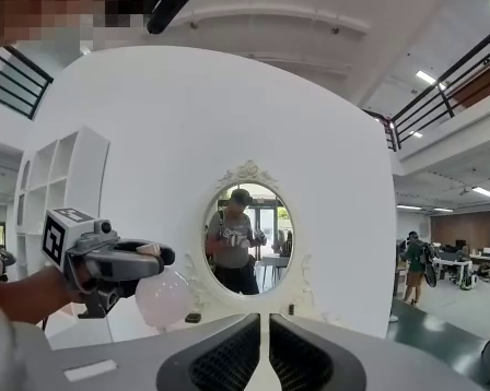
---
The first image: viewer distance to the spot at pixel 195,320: 0.671 m.
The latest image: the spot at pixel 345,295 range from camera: 0.699 m.
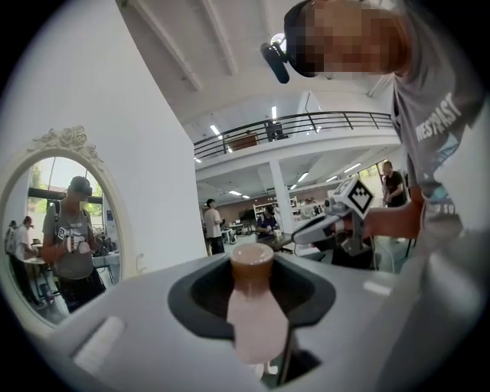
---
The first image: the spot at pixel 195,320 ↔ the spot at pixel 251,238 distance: 0.514 m.
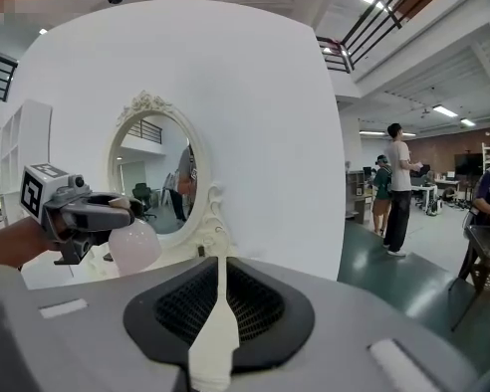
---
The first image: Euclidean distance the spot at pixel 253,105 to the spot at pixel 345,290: 1.181 m.
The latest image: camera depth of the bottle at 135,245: 0.172 m.
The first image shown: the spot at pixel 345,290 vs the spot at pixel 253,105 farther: The spot at pixel 253,105.
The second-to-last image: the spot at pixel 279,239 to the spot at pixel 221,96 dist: 4.160 m.
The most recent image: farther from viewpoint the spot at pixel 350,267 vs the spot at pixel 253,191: The spot at pixel 350,267.
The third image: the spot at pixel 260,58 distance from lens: 0.528 m.
